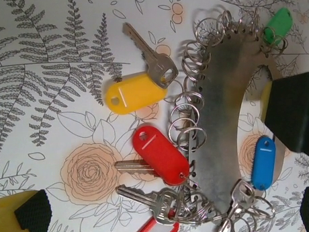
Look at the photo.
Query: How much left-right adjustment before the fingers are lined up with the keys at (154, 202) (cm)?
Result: 1.4 cm to the left.
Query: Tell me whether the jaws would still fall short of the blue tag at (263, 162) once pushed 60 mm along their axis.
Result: Yes.
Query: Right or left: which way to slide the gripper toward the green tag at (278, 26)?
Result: Right.
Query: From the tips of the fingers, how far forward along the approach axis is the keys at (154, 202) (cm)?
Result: 7.4 cm.
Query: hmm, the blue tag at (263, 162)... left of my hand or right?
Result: Right.
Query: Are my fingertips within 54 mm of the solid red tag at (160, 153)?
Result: No.
